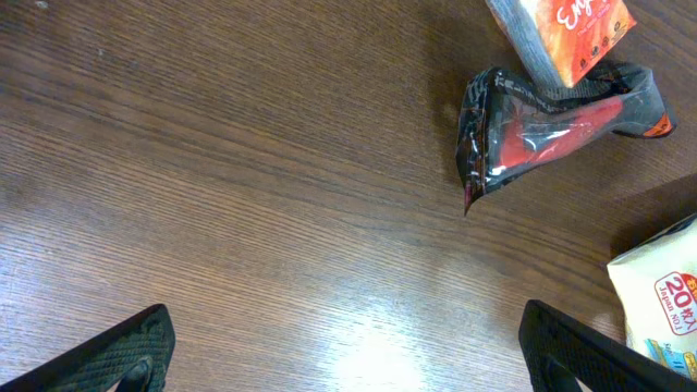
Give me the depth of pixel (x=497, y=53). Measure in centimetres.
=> 19.9 cm
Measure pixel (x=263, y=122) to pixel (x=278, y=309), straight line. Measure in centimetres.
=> 11.2 cm
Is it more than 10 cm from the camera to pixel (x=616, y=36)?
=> Yep
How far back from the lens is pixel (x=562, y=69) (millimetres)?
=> 176 mm
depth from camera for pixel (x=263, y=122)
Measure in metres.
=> 0.184 m
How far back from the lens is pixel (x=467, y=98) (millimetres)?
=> 172 mm
